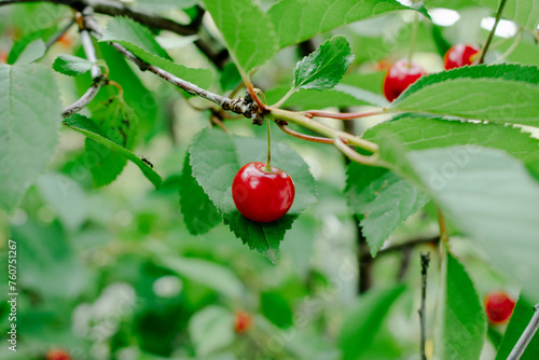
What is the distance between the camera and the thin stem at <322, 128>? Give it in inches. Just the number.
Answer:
6.8
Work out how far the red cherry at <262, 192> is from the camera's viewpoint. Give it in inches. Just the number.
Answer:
7.3
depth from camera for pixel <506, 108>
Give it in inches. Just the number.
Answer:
7.0
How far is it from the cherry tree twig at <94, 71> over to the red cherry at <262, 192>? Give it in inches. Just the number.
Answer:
2.9
